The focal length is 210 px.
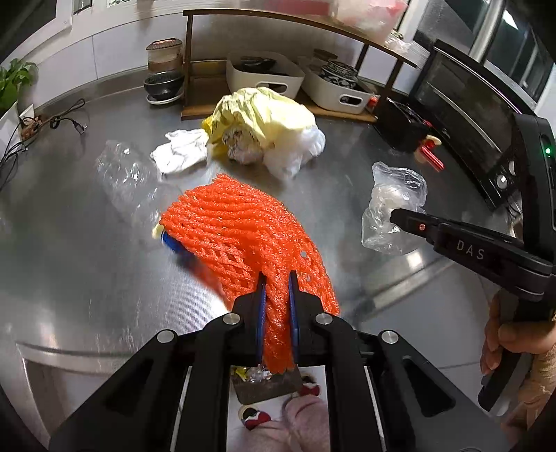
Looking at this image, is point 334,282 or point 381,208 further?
point 334,282

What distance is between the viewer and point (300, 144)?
24.9 cm

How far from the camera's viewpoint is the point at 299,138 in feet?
0.792

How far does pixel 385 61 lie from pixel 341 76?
0.391 meters

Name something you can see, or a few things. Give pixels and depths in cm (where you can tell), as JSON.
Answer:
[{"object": "steel counter", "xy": [70, 264]}, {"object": "yellow plastic bag", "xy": [261, 115], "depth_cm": 18.9}, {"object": "crushed clear plastic bottle", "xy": [128, 181]}, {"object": "white crumpled tissue", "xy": [181, 151], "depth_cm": 24.2}, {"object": "bin", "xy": [267, 382]}, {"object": "blue cap", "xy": [170, 241]}]

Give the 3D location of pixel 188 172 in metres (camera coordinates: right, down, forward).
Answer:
(-0.114, -0.066, 0.247)

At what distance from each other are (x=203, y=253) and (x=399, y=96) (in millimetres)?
899

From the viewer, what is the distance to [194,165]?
25.5 centimetres

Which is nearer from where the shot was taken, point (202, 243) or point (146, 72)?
point (202, 243)

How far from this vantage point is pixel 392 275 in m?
0.227

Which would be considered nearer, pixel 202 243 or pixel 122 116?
pixel 202 243

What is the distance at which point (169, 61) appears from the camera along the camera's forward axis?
301 mm

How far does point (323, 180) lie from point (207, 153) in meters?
0.163

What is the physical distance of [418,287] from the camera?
0.226m

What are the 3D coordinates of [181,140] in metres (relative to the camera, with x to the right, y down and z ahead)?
(-0.129, -0.113, 0.249)

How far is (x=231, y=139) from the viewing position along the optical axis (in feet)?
0.789

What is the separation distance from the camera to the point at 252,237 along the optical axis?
4.58 inches

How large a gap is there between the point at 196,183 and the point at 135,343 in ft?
0.621
